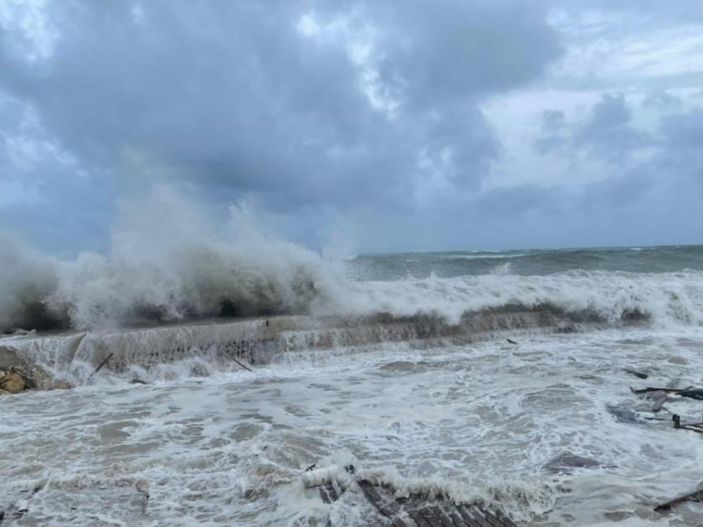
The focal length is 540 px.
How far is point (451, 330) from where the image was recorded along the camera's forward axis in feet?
45.5

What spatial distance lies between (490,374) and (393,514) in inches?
233

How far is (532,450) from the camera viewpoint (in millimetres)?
5772

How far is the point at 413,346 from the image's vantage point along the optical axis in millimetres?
13155

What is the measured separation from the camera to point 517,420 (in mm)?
6957

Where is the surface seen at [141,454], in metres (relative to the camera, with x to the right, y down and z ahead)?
(-2.29, 2.12, 6.22)

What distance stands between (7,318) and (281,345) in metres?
6.32

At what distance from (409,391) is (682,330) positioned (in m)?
10.1

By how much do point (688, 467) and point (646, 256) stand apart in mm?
32735

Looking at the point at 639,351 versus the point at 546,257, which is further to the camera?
the point at 546,257

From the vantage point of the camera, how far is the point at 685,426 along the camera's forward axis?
620 centimetres

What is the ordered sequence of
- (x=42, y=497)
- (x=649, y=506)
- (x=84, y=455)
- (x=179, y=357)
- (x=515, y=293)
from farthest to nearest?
(x=515, y=293)
(x=179, y=357)
(x=84, y=455)
(x=42, y=497)
(x=649, y=506)

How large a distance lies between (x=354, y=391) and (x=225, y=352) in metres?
3.66

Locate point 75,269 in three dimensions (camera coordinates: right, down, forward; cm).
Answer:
(-653, 16, 1361)

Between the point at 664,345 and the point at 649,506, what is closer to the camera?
the point at 649,506

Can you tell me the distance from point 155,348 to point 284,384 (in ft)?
9.81

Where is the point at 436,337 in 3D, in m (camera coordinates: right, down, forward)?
(2.18, 1.89, 13.58)

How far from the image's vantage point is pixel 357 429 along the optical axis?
22.6ft

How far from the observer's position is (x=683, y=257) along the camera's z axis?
3306 centimetres

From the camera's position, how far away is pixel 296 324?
1266 cm

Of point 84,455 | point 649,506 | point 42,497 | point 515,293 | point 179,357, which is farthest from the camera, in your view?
point 515,293

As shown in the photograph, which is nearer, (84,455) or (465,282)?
(84,455)

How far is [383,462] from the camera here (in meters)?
5.68
